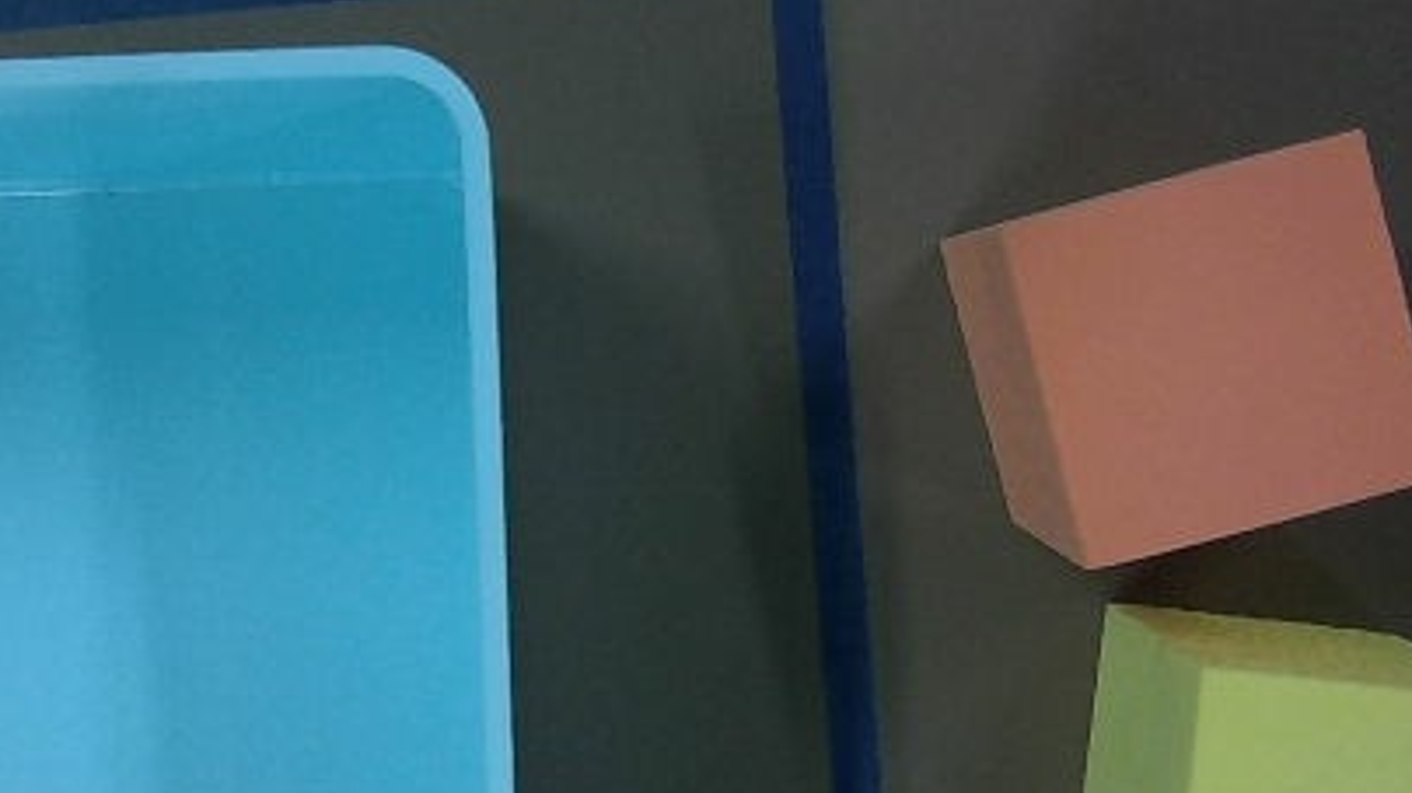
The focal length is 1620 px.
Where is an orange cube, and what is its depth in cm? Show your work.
Position in the image: (1193, 340)
Endpoints: (987, 412), (1403, 302)
Size in the image = √((1403 - 987)² + (412 - 302)²) = 430 px
Physical size ≈ 7.5 cm
Depth = focal length · physical size / size in the image = 1620 · 7.5 / 430 = 28.3 cm
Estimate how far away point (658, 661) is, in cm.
33.7
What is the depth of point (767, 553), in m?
0.335
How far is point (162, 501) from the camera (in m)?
0.338
